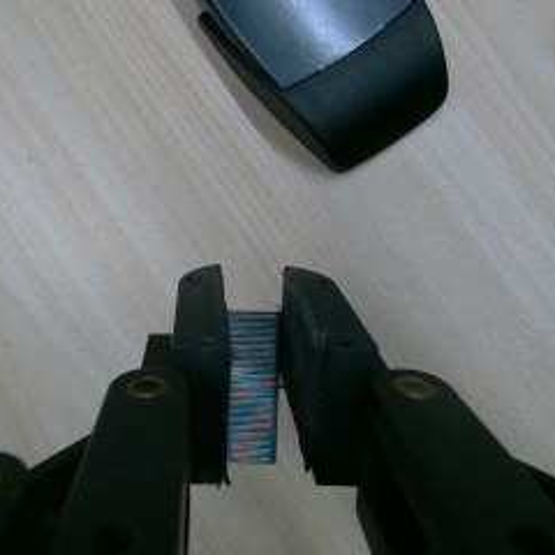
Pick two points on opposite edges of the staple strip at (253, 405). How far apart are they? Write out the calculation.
Real size ≈ 2.8 cm
Edge pixels: (253, 311), (253, 463)
Size in pixels = 463 - 311 = 152 px
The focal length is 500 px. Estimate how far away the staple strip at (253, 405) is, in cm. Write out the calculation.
Distance = focal length × real size / size in pixels = 500 × 2.8 / 152 = 9.2 cm
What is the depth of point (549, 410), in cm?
13.9
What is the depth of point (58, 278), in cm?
15.3
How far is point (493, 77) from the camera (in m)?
0.145
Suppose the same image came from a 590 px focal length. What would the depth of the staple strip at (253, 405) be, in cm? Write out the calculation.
Distance = focal length × real size / size in pixels = 590 × 2.8 / 152 = 10.9 cm
